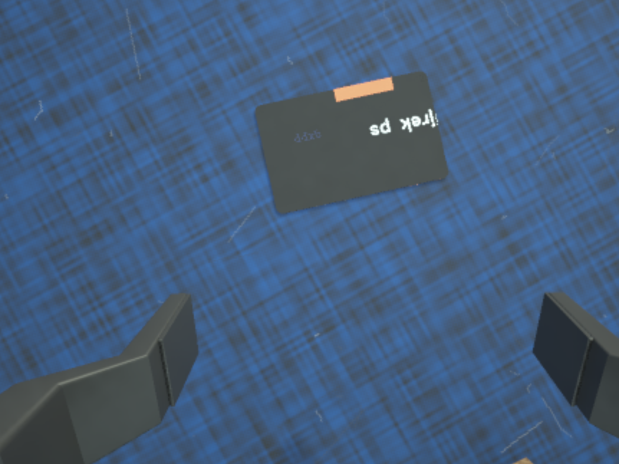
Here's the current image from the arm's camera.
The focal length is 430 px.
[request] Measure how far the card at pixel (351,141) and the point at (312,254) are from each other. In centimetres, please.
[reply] Approximately 5.8cm.
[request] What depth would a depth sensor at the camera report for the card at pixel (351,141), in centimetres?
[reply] Approximately 20.8cm.
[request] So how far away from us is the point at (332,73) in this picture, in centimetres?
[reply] Approximately 21.1cm.
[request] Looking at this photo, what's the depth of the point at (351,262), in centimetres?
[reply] Approximately 20.7cm.
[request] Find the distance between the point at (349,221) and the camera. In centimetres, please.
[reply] Approximately 20.8cm.
